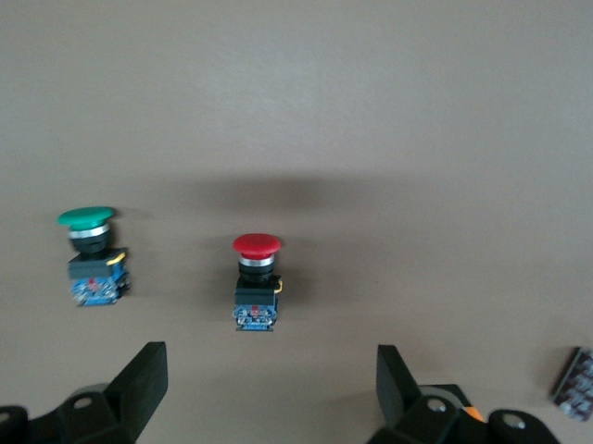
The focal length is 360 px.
**Someone told to hand over the left one of the green-capped button at (89, 217) and the red cap at (254, 245), as seen in this photo, gives the green-capped button at (89, 217). Was that wrong?**
no

**Suppose the red cap at (254, 245) gets packed so it sits right over the green-capped button at (89, 217). In the photo, does the red cap at (254, 245) move left or right?**
left

